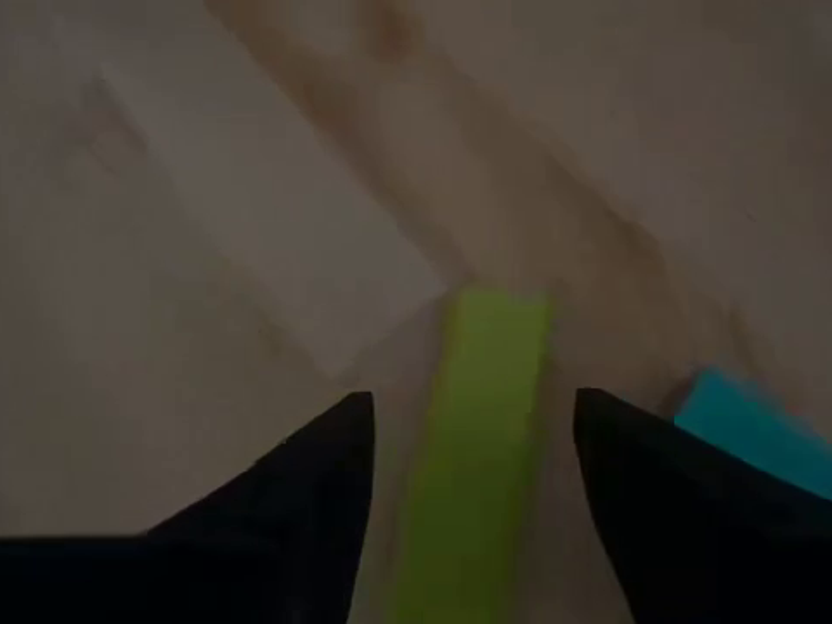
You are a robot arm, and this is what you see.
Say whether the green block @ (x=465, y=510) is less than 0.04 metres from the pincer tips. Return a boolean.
True
